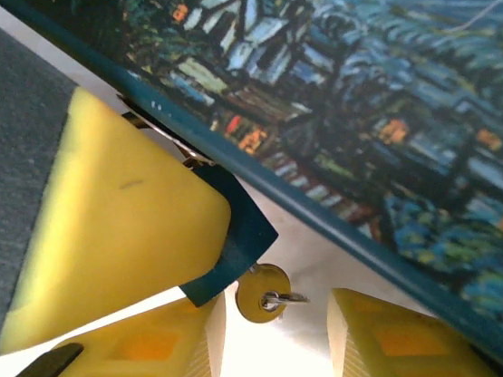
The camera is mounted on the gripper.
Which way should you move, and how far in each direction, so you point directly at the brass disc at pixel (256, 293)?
left: 0.5cm, up: 0.4cm
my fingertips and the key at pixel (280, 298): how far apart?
0.4cm
